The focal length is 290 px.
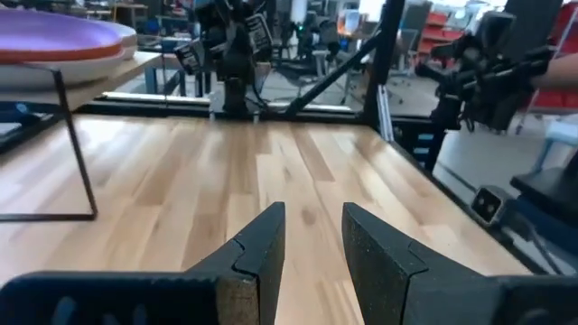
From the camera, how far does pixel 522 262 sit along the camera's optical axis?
361 millimetres

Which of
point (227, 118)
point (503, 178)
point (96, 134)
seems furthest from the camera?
point (503, 178)

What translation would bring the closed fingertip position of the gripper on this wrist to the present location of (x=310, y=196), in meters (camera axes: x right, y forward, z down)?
(0.020, 0.345, 0.029)

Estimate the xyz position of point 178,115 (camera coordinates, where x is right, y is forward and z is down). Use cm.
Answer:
(-27.9, 72.4, -12.4)

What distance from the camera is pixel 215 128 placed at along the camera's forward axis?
670mm

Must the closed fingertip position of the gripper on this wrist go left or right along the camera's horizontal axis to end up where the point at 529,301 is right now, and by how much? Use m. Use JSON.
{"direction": "right", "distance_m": 0.020}

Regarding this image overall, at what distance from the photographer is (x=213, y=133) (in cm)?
64.6

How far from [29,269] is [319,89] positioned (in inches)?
26.46

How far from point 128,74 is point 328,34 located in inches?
124.36

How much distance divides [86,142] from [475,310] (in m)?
0.66

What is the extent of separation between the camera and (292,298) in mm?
285

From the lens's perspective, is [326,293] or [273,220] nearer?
[273,220]

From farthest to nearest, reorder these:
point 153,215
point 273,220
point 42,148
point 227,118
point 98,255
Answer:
point 227,118 > point 42,148 > point 153,215 > point 98,255 > point 273,220

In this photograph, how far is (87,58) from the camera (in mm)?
312

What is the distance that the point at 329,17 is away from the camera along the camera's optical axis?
3.29 m

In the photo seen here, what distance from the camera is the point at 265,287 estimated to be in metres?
0.06

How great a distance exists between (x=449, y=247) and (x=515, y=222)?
99 mm

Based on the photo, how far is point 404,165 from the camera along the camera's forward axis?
59.2 cm

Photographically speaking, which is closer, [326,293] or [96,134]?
[326,293]

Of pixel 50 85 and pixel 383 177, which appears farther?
pixel 383 177

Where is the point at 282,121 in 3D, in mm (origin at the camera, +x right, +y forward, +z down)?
(-22, 763, -114)

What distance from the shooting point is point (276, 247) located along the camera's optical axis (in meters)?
0.08

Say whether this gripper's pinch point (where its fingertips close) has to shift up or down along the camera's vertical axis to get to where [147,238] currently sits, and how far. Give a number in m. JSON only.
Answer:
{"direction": "down", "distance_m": 0.066}

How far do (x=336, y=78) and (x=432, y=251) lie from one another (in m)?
0.76

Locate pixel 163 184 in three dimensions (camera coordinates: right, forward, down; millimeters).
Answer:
(-193, 442, 30)

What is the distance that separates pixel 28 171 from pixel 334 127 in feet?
2.01

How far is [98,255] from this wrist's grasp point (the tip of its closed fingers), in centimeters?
30.2
